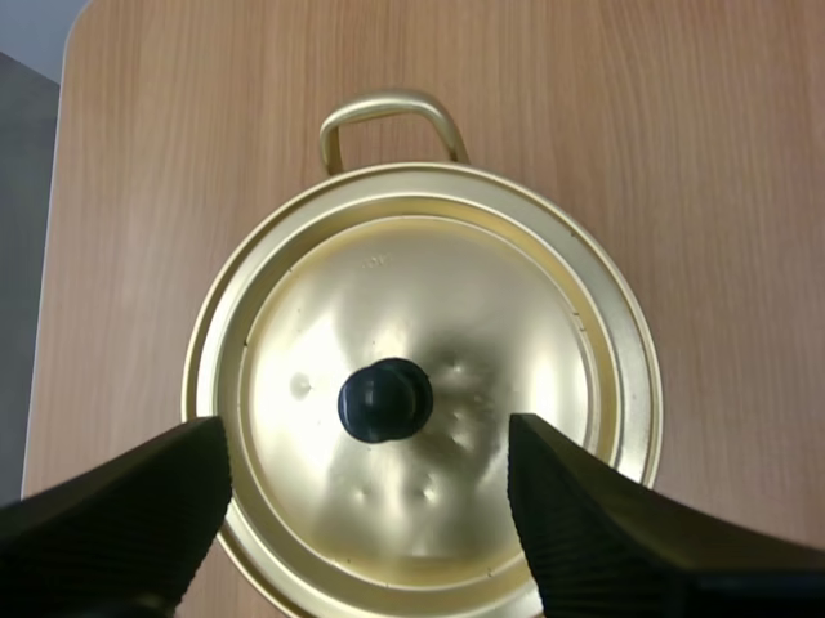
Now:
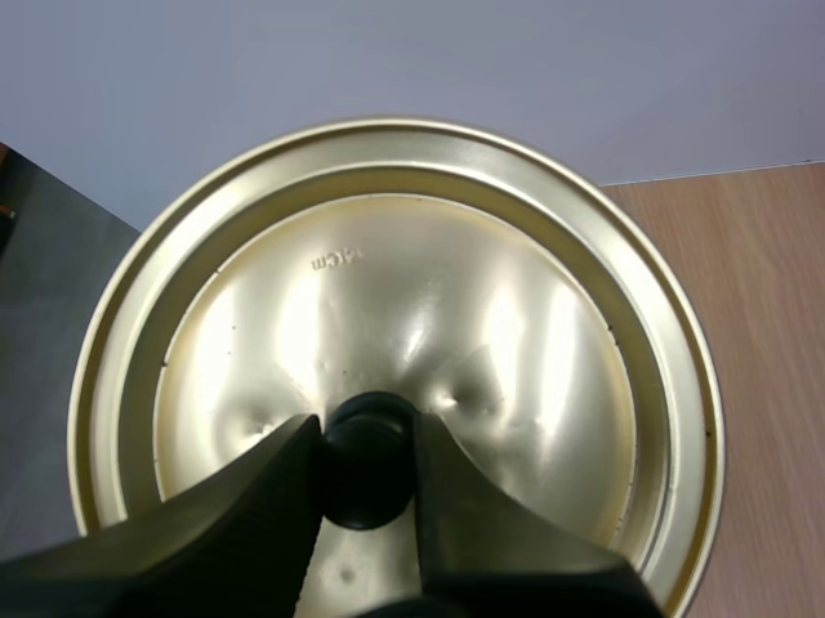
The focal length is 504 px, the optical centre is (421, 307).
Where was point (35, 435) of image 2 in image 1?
out of view
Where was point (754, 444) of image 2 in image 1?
[796, 288]
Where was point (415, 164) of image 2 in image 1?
moved
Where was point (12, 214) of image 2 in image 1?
out of view
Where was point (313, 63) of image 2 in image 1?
out of view
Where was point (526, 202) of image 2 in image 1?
moved
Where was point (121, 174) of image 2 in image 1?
out of view
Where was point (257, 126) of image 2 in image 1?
out of view
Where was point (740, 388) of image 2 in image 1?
[787, 210]
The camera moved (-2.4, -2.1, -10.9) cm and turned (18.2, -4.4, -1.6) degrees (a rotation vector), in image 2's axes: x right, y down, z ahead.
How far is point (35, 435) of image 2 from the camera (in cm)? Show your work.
Match in image 1: out of view, so can't triangulate
Depth ~ 144.9 cm
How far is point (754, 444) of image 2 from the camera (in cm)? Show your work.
Match in image 1: (796, 288)
Lens distortion: small
Corrected for the turn = (796, 288) rotated by (-18.2, 4.4, 1.6) degrees = (877, 469)
Disparity in x = 877 - 754 = 123 px
Pixels from centre = 877 - 421 = 456 px
Depth = (focal length * move right - pixels from centre * move ahead) / disparity = (504 * (-2.4) - 456 * (-10.9)) / 123 = (-1209.6 - (-4970.4)) / 123 = 3760.8 / 123 = 30.6 cm
